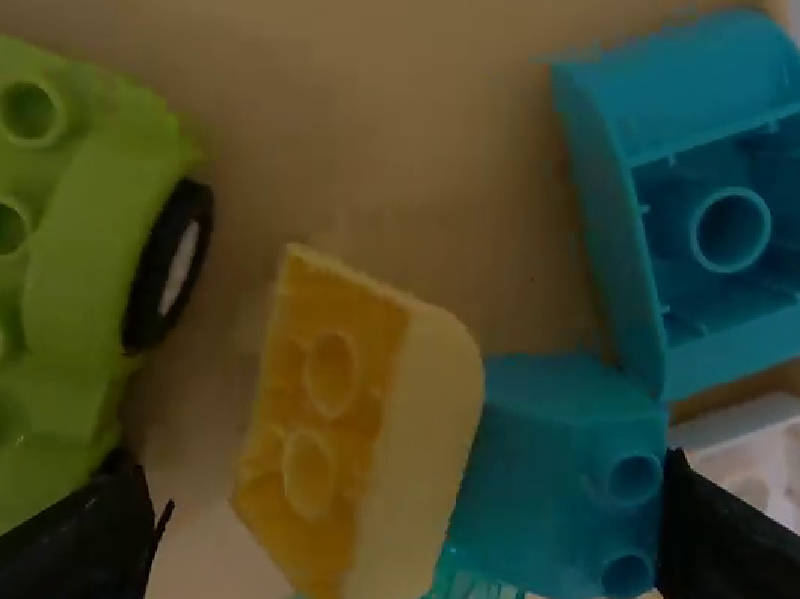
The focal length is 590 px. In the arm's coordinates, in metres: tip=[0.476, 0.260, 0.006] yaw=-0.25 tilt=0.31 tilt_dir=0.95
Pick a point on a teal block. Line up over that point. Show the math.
Teal block: at (560, 485)
Where the gripper would land: (399, 500)
Offset right in the picture: about 0.024 m
Offset up in the picture: about 0.004 m
Picture right, in the arm's axes = (cos(yaw), sin(yaw)) = (cos(-0.25), sin(-0.25)) = (0.969, -0.247)
Picture up, in the arm's axes = (-sin(yaw), cos(yaw)) = (0.247, 0.969)
Move = offset right * picture right + offset up * picture up = 0.024 * (0.969, -0.247) + 0.004 * (0.247, 0.969) = (0.024, -0.002) m
New position = tip + move = (0.476, 0.260) + (0.024, -0.002) = (0.500, 0.258) m
Length of the move = sqrt(0.024^2 + (-0.002)^2) = 0.024 m
Lined up to begin with (within 0.02 m)? 0.024 >= 0.02, so no
